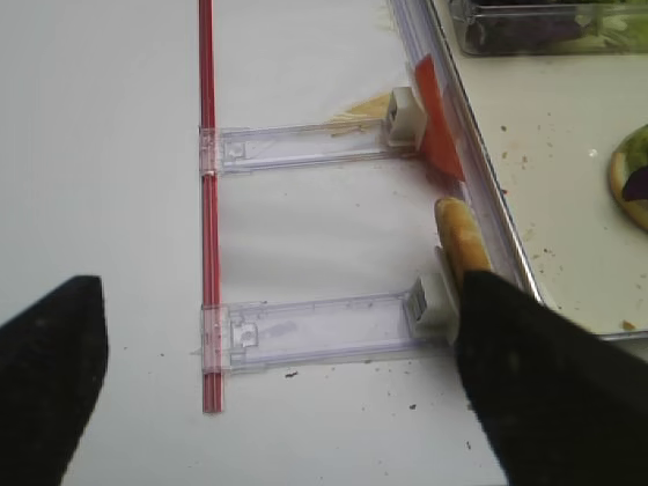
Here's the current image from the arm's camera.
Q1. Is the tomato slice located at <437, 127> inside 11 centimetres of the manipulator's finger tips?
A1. No

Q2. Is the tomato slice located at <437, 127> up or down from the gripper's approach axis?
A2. Down

